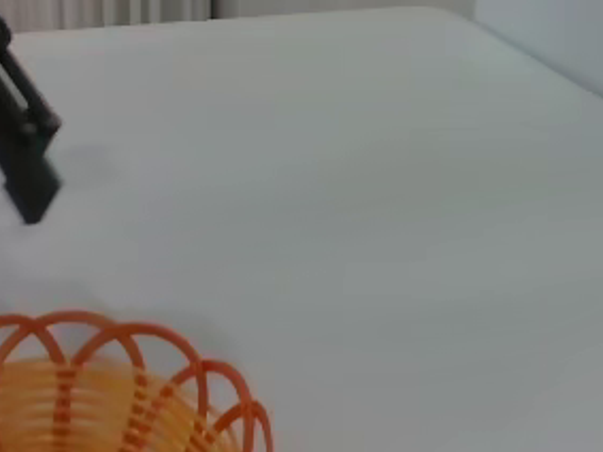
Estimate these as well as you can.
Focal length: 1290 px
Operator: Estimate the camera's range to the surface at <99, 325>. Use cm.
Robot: About 42.4 centimeters
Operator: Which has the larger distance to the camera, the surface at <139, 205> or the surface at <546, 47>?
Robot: The surface at <546, 47>
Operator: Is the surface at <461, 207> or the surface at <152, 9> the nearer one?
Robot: The surface at <461, 207>
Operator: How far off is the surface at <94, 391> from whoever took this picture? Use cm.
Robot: About 42.3 centimeters
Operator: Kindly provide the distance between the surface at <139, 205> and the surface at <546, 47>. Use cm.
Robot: About 34.3 centimeters
